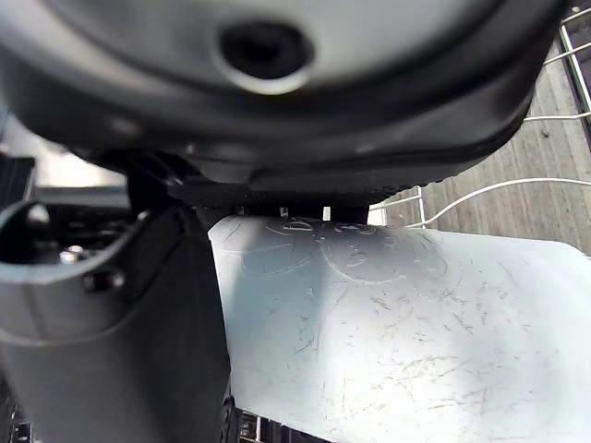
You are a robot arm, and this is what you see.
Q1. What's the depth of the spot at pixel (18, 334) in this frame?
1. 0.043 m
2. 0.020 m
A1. 1

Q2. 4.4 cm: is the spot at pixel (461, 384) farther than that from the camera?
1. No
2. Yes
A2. 2

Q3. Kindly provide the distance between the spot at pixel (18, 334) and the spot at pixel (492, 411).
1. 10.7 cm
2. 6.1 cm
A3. 1

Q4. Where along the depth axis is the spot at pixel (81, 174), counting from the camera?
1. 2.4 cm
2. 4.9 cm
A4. 2

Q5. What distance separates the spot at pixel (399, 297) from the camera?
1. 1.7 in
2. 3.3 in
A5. 2

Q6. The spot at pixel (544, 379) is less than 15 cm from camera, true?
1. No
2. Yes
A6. 2

